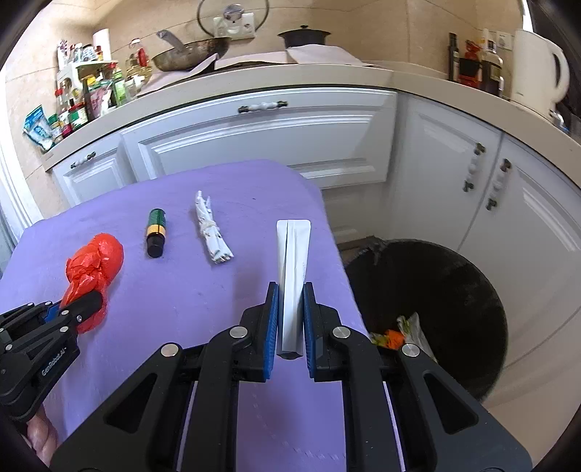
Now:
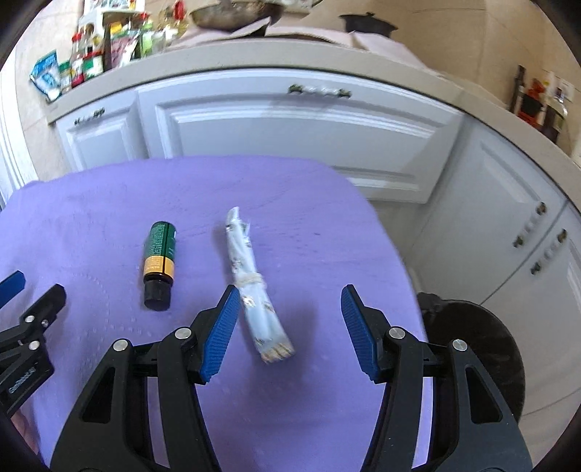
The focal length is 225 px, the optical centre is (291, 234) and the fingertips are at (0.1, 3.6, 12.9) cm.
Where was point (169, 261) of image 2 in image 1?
[162, 227]
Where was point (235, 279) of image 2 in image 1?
[200, 228]
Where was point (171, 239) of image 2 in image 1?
[162, 217]
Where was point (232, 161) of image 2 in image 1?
[201, 171]
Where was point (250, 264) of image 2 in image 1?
[209, 218]
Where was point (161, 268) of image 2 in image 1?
[156, 230]
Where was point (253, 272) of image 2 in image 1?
[210, 221]
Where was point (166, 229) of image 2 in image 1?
[158, 212]
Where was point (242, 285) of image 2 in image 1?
[204, 229]
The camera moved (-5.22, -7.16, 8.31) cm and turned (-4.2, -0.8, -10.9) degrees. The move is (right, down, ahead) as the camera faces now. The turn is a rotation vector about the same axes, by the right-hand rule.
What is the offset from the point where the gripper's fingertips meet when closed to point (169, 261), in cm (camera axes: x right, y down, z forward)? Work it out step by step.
Match in image 1: (162, 227)
Lens distortion: too large to triangulate
Depth by eye: about 14.4 cm
Right of the camera: about -8.8 cm
Down from the camera: about 2.0 cm
From the fingertips = (right, down, depth) - fingertips = (-8.8, 2.0, 14.4) - (0.1, 3.6, 12.9) = (-8.9, -1.6, 1.5) cm
Between the fingers? no
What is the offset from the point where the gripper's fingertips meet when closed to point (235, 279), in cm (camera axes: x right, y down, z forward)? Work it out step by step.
Match in image 1: (200, 228)
Lens distortion: small
With the camera's turn undone = (200, 228) rotated by (4.2, 0.8, 10.9) degrees = (207, 195)
Disparity in y = 195 - 279 = -84 px
Pixels from centre = 195 - 234 = -39 px
Depth = (focal length * move down - pixels from centre * move ahead) / disparity = (225 * (-7.16) - (-39) * 8.31) / (-84) = (-1611 - (-324.09)) / (-84) = -1286.91 / (-84) = 15.3 cm
Right of the camera: about -4.0 cm
Down from the camera: about 3.2 cm
From the fingertips = (right, down, depth) - fingertips = (-4.0, 3.2, 15.3) - (0.1, 3.6, 12.9) = (-4.1, -0.4, 2.4) cm
Between the fingers? no
